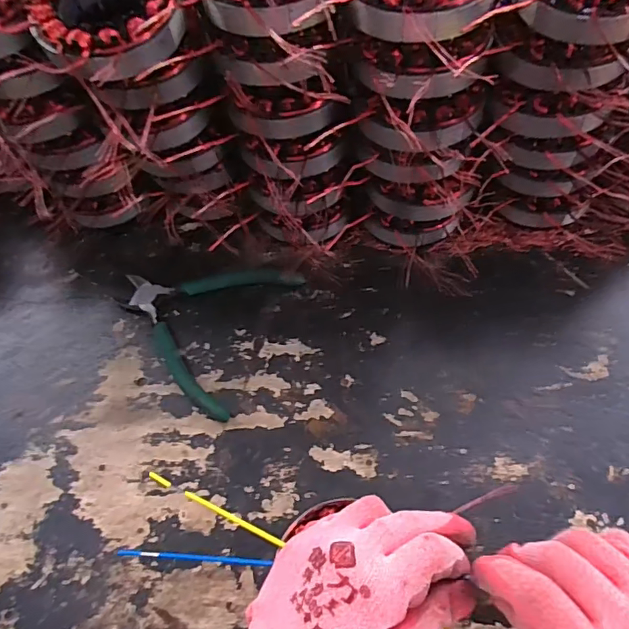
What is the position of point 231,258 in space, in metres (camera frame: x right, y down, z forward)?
(-0.072, -0.048, 0.428)

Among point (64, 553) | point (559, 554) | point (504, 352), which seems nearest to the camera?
point (559, 554)

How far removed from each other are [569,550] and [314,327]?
0.228 m

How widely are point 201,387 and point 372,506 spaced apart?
0.530 feet

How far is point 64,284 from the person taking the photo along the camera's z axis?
0.434 m

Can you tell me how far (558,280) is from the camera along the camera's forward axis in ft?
1.283

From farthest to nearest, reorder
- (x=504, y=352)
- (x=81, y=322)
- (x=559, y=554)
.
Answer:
(x=81, y=322), (x=504, y=352), (x=559, y=554)

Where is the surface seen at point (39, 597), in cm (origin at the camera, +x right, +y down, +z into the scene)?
(-17.3, 17.8, 30.7)

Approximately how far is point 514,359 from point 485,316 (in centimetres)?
4.0

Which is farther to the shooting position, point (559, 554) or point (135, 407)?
point (135, 407)

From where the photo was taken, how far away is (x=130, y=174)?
42.5cm

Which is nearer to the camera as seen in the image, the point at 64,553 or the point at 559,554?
the point at 559,554

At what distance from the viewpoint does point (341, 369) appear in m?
0.371

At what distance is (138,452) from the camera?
348 millimetres

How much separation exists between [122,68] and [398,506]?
320 mm

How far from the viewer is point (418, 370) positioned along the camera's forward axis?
0.366 m

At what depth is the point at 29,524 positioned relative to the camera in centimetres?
33.0

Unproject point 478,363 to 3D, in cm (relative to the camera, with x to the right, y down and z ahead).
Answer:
(12.3, 3.7, 36.5)

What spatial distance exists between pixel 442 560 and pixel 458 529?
0.037m

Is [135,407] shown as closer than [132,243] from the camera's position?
Yes

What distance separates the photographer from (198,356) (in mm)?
384

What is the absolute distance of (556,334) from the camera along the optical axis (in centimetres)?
37.1

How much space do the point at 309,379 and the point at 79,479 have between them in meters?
0.175
